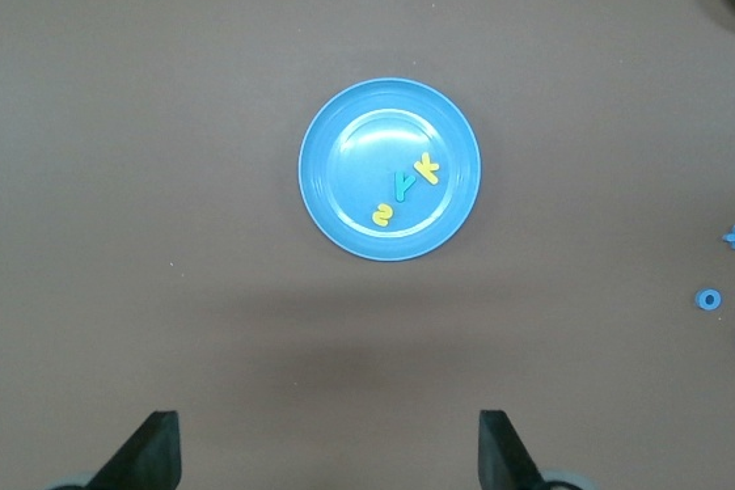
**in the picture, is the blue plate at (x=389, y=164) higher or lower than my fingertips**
higher

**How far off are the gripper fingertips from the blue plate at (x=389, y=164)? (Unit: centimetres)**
42.5

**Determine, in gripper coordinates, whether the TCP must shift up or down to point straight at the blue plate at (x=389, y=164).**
up

